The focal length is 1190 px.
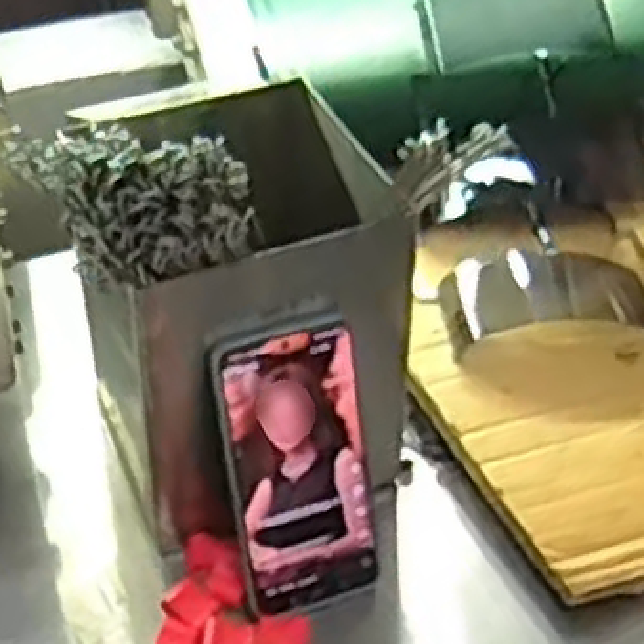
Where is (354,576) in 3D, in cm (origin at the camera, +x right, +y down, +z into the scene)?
(1.6, 13.7, 67.3)

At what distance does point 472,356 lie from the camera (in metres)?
0.782

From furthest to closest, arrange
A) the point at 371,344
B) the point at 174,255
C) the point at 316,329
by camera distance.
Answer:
1. the point at 371,344
2. the point at 316,329
3. the point at 174,255

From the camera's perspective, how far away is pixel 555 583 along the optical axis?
2.225 feet

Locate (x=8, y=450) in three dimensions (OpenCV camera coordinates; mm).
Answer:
(-203, 83, 766)

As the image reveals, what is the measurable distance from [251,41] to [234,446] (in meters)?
0.387

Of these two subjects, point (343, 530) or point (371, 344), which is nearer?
point (343, 530)

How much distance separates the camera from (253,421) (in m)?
0.611

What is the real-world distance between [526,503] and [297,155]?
26.8 cm

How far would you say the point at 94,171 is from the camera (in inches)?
19.70

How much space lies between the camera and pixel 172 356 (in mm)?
683

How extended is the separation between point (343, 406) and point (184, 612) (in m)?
0.144

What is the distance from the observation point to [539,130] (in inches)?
34.86

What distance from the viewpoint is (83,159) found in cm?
50.2

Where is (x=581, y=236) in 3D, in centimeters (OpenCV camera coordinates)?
(19.0, -6.5, 89.7)

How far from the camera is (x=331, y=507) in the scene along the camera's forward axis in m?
0.655

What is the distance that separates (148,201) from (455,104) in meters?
0.433

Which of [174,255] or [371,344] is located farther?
[371,344]

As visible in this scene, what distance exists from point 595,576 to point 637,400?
153mm

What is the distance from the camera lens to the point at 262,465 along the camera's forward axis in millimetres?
636

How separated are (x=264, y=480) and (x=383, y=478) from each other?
0.407ft

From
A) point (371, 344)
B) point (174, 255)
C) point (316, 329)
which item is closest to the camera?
point (174, 255)
